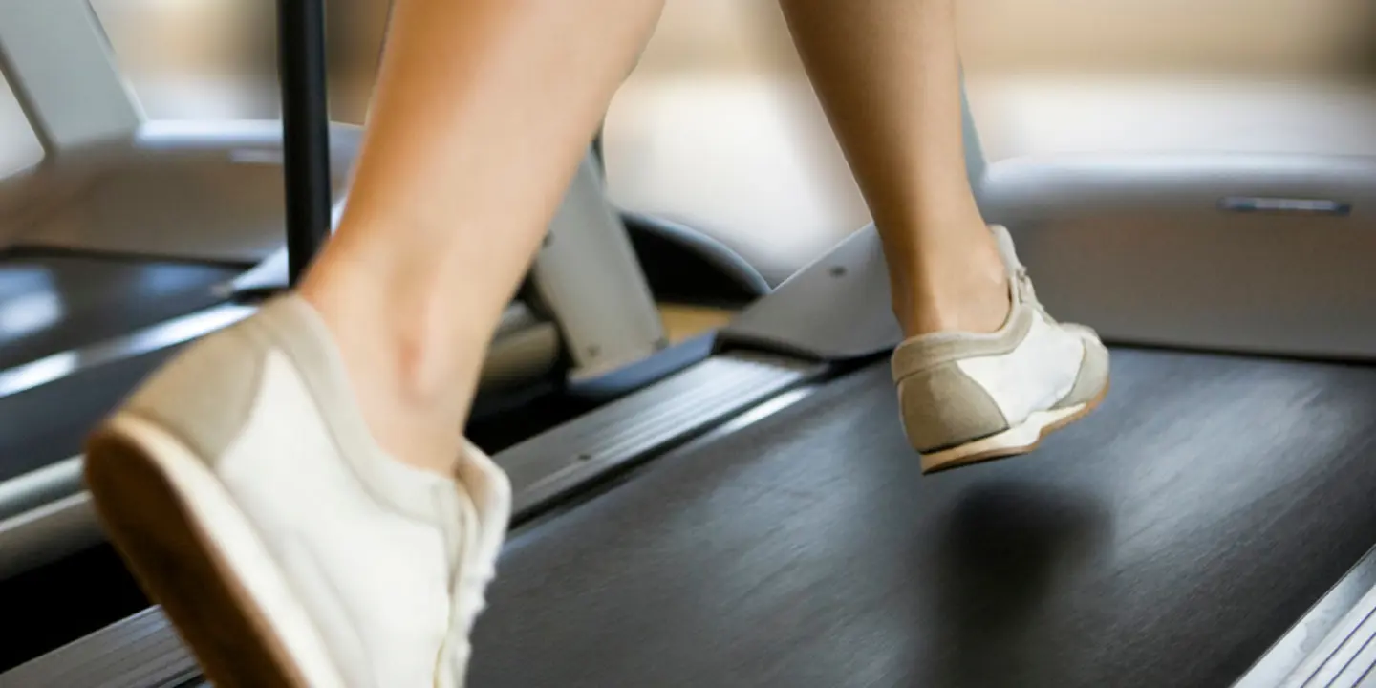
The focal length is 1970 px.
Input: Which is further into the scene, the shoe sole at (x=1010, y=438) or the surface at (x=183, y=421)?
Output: the shoe sole at (x=1010, y=438)
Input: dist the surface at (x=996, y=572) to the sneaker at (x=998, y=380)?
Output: 0.16 meters
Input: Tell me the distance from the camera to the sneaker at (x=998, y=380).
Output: 1.70 meters
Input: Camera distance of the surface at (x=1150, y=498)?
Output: 1.80 meters
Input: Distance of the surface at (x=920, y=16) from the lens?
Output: 1.64 meters
